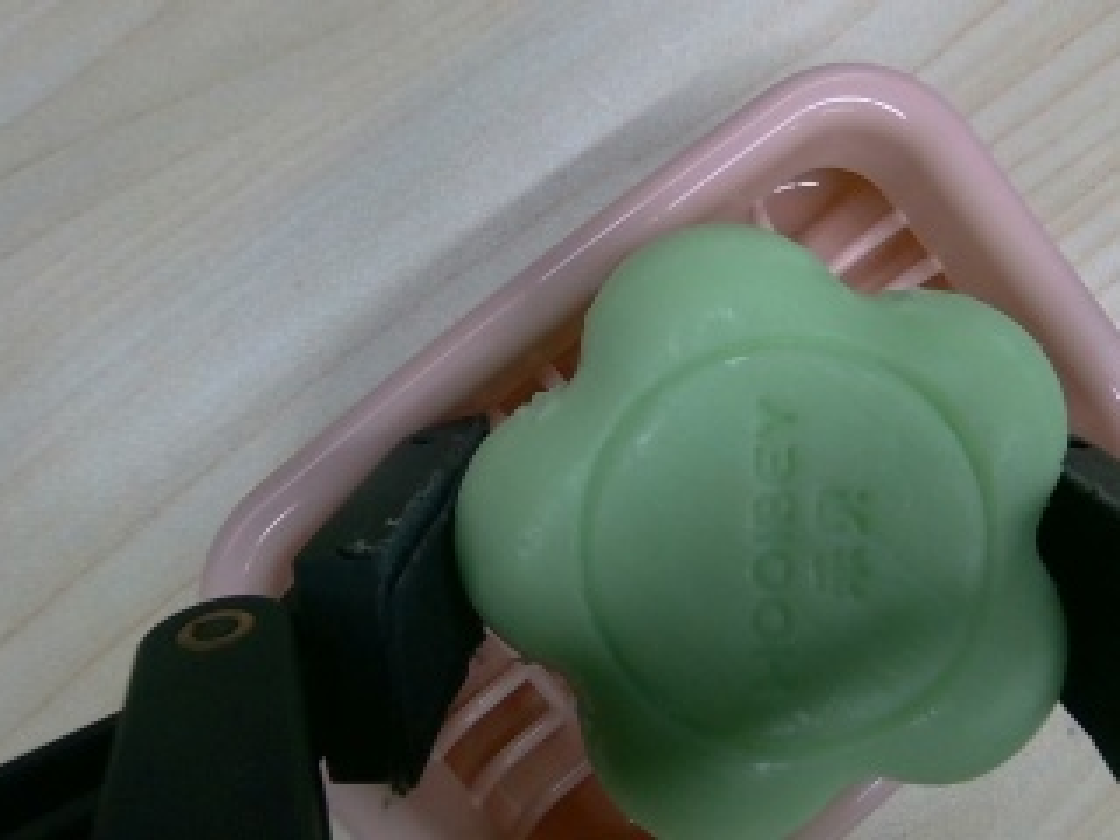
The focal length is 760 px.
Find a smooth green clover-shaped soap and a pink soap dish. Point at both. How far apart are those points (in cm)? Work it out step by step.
Smooth green clover-shaped soap: pixel (747, 526), depth: about 7.2 cm
Pink soap dish: pixel (848, 166), depth: about 11.0 cm
Gap across the image: about 5.0 cm
Depth gap = 11.0 - 7.2 = 3.8 cm
Straight-line distance = sqrt(gap across the image^2 + depth gap^2) = sqrt(5.0^2 + 3.8^2) = 6.3 cm
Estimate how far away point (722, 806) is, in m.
0.075
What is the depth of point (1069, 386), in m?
0.111
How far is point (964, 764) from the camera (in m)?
0.077
